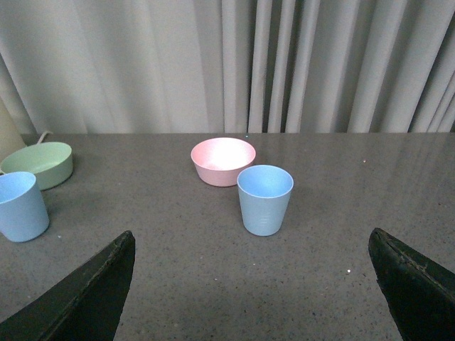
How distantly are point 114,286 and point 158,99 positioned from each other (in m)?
0.636

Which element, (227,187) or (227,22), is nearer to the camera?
(227,187)

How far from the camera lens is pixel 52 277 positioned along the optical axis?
0.356 metres

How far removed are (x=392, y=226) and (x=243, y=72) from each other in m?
0.419

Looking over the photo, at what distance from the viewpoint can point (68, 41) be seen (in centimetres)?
59.9

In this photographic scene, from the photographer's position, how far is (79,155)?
2.030ft

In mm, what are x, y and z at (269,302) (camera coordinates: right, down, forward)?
(48, 149, 324)

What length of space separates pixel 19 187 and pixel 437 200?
67.4 centimetres

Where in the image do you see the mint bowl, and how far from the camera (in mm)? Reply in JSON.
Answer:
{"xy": [39, 163], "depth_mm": 575}

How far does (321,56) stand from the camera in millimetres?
607

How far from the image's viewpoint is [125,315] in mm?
313

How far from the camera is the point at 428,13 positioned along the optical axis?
546 millimetres

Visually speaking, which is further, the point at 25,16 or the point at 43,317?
the point at 25,16

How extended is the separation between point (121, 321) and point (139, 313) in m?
0.020

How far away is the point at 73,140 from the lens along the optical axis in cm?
67.9

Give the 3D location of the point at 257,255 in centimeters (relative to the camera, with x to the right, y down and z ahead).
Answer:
(4.0, 11.0, 38.2)

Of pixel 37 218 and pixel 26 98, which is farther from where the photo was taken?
pixel 26 98

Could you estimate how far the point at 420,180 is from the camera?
52.7cm
